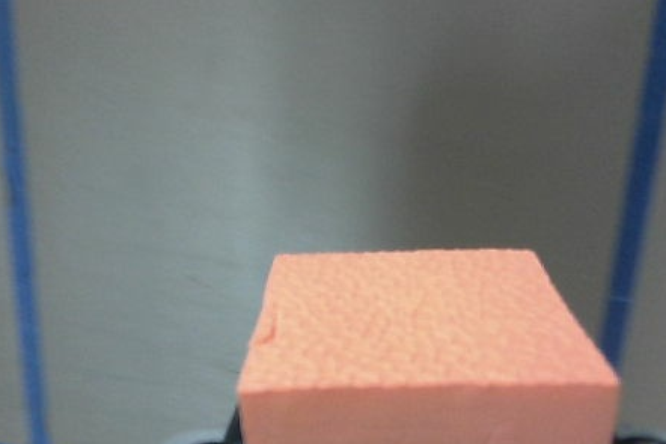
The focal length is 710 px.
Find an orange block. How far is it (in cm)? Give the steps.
Location: (427, 396)
Edges: (241, 413), (615, 413)
Size in the image = 615 - 241 = 374 px
True size ≈ 5.7 cm
Distance from the camera = focal length * true size / size in the image = 710 * 5.7 / 374 = 10.8 cm
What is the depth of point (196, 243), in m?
0.278
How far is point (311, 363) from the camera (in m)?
0.112
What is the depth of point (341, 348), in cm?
11.6
